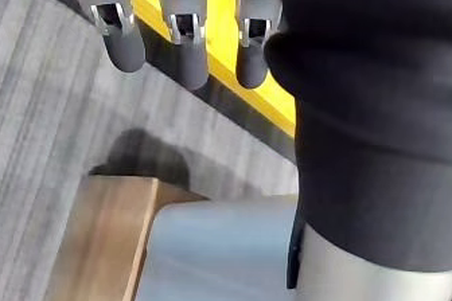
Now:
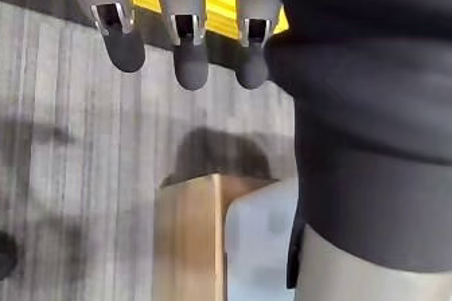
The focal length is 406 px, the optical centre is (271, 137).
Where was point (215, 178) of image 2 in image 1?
[154, 180]
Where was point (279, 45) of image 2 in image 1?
on the gripper
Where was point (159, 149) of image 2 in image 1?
[97, 135]
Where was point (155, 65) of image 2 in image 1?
hidden
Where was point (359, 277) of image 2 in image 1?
on the gripper
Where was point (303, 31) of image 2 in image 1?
on the gripper
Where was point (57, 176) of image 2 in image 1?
out of view
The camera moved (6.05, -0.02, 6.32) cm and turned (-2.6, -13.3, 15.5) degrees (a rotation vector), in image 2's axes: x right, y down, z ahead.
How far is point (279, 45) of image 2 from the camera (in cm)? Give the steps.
Match in image 1: it moves with the camera, so can't triangulate
Estimated depth: about 7.1 cm
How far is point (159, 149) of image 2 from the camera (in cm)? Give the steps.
Match in image 1: (97, 135)
Lens distortion: small
With the camera's turn undone = (97, 135) rotated by (2.6, 13.3, -15.5) degrees = (202, 149)
Parallax in x = 202 - 159 = 43 px
Pixels from centre = 202 - 271 = -69 px
Depth = (focal length * move right - pixels from centre * move ahead) / parallax = (406 * 6.05 - (-69) * 6.32) / 43 = (2456.3 - (-436.08)) / 43 = 2892.38 / 43 = 67.3 cm
